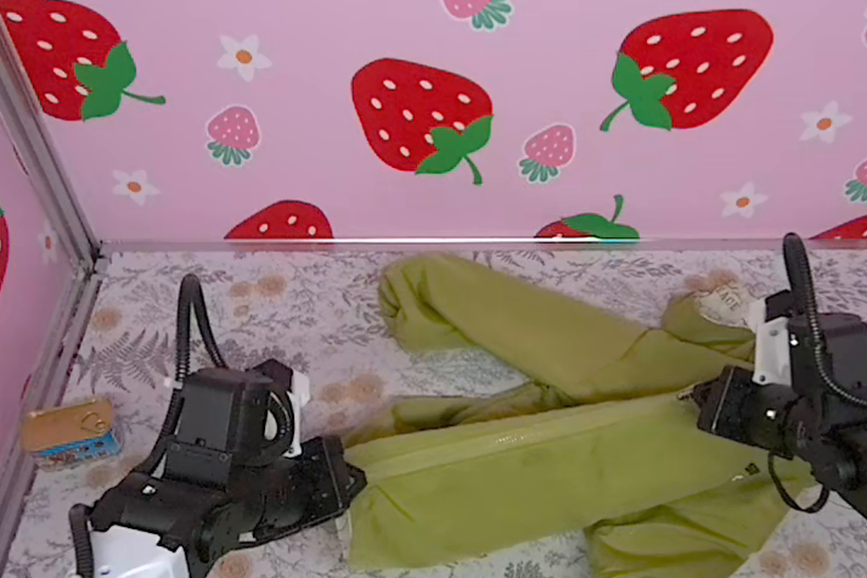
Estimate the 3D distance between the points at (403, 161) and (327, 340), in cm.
25.6
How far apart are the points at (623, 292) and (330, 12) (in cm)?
51.5
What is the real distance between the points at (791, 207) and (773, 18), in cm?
29.9
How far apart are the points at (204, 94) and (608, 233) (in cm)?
57.7
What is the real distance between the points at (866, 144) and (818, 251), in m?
0.160
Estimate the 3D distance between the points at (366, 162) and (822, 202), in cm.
63.2
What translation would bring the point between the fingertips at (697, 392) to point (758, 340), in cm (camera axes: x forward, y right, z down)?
-8.3, 3.5, -5.5
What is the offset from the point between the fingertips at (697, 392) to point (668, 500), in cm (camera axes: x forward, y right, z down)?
1.0, -2.8, 11.3
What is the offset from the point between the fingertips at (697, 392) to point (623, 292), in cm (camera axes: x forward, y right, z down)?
28.1, -2.6, -11.5
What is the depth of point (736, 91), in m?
1.100
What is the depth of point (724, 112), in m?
1.118
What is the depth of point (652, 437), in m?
0.913
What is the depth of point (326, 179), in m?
1.197
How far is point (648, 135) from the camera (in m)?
1.140
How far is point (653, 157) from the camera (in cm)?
117.4
